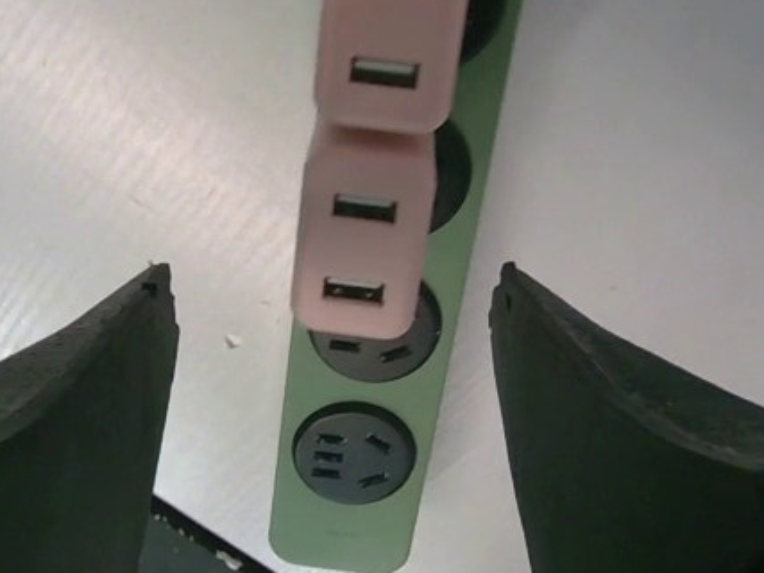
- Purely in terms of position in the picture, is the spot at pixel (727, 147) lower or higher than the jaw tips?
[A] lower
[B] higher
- B
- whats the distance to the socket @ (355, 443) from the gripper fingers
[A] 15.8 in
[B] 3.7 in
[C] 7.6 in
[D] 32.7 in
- B
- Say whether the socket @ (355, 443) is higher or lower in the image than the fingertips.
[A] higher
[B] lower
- B
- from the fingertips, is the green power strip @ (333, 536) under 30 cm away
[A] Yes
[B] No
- A
